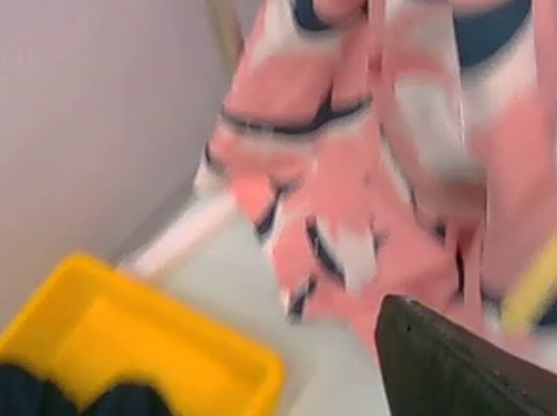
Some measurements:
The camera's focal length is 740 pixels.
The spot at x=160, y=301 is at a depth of 63.2 cm.
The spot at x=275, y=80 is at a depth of 60.4 cm.
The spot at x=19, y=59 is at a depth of 61.7 cm.
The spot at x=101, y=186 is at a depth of 75.3 cm.
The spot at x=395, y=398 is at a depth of 13.9 cm.
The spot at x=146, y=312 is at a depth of 66.1 cm.
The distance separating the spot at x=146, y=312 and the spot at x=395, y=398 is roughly 54.4 cm.
